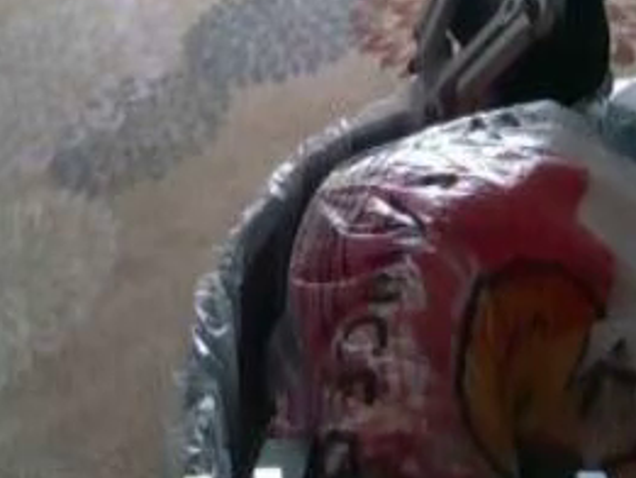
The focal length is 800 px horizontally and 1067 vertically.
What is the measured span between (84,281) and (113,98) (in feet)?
1.262

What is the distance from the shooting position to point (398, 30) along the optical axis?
50.46 inches

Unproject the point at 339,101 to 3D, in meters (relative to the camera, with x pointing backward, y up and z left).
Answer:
(-1.167, 0.153, -0.034)

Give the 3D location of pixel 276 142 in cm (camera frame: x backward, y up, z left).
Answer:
(-112.8, 10.3, 5.7)

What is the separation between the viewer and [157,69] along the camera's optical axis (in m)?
1.371

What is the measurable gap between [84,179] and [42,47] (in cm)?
44.5

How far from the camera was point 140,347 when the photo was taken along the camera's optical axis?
0.913 meters

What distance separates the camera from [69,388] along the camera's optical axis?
89.4 centimetres

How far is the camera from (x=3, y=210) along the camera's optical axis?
1.167 metres

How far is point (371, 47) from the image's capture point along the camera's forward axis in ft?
4.164

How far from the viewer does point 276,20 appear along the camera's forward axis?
4.606ft

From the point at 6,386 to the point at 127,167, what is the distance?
338mm

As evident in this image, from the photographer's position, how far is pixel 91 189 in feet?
3.796

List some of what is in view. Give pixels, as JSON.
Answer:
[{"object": "red-and-white plastic bag", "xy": [476, 328]}]
